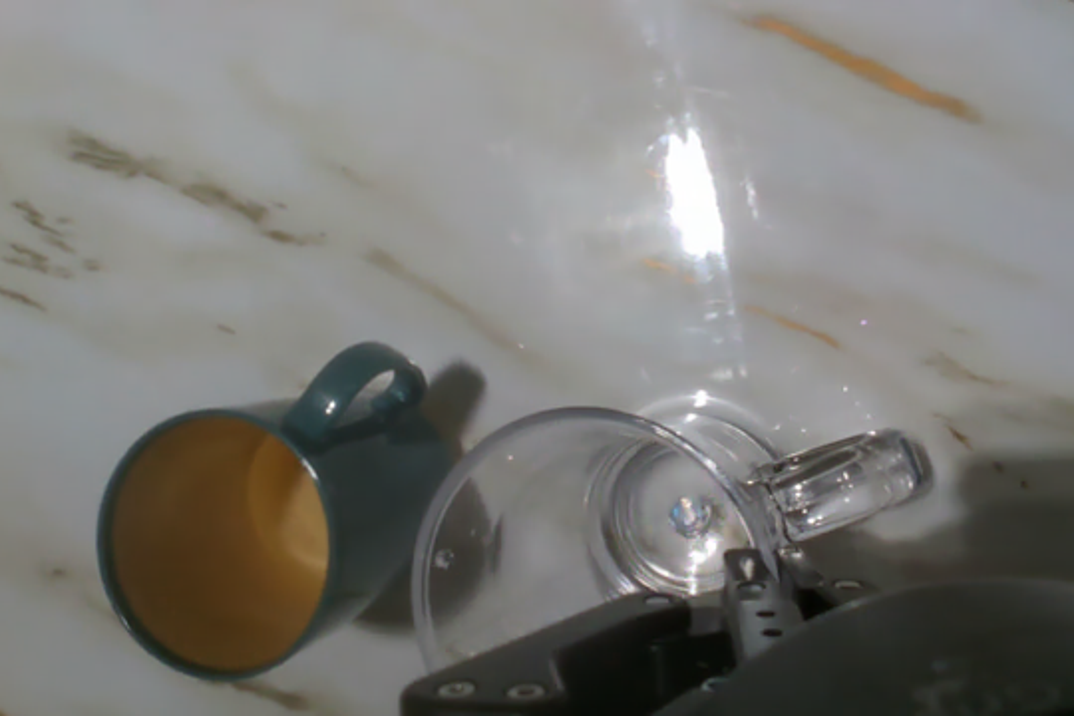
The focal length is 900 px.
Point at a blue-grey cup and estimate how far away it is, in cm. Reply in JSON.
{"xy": [271, 494], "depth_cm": 36.4}
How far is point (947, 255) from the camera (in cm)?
32.6
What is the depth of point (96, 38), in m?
0.394
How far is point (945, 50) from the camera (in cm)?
32.3
